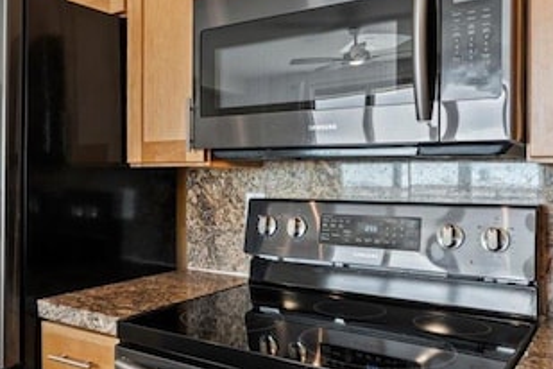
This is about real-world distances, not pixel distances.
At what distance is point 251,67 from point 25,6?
623 millimetres

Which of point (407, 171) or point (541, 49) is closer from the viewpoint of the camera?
point (541, 49)

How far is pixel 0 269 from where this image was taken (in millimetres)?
1445

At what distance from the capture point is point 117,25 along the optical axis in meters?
1.80

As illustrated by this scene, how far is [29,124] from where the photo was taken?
4.85ft

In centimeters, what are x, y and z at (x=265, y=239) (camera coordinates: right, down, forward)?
(-4, 17, 184)

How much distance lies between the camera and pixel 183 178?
208 centimetres

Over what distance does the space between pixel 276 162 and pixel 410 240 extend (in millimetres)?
492

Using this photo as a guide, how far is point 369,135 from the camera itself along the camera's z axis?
1.38 m

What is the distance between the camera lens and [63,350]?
58.2 inches

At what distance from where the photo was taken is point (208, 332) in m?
1.30

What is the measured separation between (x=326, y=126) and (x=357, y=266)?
46 centimetres

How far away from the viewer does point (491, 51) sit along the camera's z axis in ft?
4.11

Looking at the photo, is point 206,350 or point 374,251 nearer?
point 206,350

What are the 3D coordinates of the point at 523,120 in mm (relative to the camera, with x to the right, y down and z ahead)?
(487, -130, 1276)

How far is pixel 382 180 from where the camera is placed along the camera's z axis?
1729 millimetres

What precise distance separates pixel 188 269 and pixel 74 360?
65 centimetres

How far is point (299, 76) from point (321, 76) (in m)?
0.06

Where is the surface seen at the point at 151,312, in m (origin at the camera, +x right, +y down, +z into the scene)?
(-0.31, 0.32, 1.44)

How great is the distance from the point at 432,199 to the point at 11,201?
3.63ft
